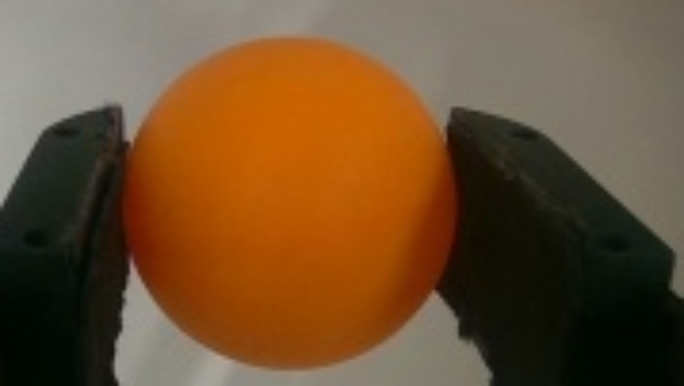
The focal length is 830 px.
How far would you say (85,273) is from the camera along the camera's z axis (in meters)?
0.072

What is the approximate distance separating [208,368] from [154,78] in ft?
0.278

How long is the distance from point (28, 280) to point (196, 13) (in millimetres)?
165

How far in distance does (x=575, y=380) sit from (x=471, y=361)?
176 mm

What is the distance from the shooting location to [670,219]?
240 mm

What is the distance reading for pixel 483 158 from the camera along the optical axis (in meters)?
0.087

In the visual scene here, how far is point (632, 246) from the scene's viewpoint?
7.0 centimetres

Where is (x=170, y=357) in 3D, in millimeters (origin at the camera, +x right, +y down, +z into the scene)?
(-50, 47, 239)

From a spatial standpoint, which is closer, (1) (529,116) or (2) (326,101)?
(2) (326,101)

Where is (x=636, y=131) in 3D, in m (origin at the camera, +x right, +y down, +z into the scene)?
(0.077, -0.017, 0.236)

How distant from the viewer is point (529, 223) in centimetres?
7.8

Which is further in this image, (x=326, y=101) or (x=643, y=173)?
(x=643, y=173)

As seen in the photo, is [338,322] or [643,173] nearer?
[338,322]

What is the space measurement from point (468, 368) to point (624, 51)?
0.318ft

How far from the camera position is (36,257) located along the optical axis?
66 mm

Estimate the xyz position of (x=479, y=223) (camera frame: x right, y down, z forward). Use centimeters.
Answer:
(1.3, 0.3, 8.8)

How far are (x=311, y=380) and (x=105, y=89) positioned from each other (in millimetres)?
102

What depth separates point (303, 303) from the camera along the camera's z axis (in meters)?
0.079

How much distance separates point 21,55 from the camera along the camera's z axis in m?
0.221

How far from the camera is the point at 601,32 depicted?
23.1cm

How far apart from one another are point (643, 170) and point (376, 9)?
0.083 metres
